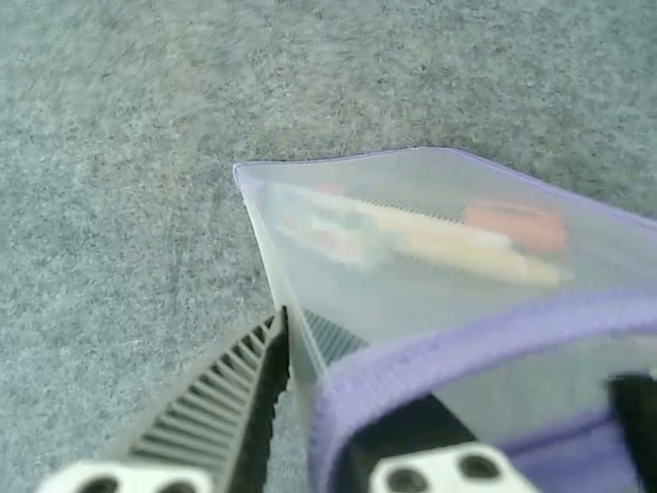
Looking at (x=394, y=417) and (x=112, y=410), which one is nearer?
(x=394, y=417)

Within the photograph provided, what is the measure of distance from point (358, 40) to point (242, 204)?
0.131 meters

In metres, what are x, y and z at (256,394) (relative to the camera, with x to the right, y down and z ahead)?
(-0.015, 0.032, 0.099)

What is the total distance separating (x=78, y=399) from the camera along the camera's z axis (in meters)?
0.259

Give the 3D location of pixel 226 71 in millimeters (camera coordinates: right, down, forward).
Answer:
(-63, -111, 295)

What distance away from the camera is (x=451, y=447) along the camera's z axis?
0.267ft

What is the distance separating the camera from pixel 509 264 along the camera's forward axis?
0.217 m

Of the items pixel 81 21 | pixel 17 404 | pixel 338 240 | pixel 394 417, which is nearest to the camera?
pixel 394 417

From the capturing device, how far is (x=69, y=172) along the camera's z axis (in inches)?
11.09

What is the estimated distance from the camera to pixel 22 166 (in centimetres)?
28.2

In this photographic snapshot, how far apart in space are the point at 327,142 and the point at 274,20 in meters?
0.090

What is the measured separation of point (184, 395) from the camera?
97 millimetres

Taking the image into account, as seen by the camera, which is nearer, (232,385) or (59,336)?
(232,385)

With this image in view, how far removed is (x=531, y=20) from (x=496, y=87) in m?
0.055

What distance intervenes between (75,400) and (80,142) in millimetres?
152

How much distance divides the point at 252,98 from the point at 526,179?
0.579ft

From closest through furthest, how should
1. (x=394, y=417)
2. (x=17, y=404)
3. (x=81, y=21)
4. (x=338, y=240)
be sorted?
(x=394, y=417) < (x=338, y=240) < (x=17, y=404) < (x=81, y=21)

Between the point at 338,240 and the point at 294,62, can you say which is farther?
the point at 294,62

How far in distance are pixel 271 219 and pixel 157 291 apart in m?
0.086

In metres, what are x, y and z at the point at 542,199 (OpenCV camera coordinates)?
(0.118, -0.026, 0.254)

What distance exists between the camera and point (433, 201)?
24.7 centimetres

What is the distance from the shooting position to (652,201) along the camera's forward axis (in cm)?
28.3

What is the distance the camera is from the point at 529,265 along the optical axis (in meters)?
0.218
